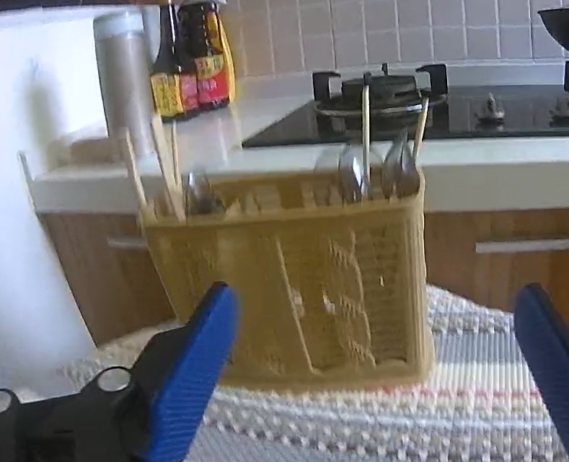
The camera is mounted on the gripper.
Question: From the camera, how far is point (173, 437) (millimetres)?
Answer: 78 mm

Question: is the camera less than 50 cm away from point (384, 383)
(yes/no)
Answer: yes

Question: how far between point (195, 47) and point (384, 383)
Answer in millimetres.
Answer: 798 mm

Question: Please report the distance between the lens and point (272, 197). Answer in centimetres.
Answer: 32.5 cm

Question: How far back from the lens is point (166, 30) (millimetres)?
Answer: 805 mm

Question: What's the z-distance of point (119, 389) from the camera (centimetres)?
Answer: 7.9 cm

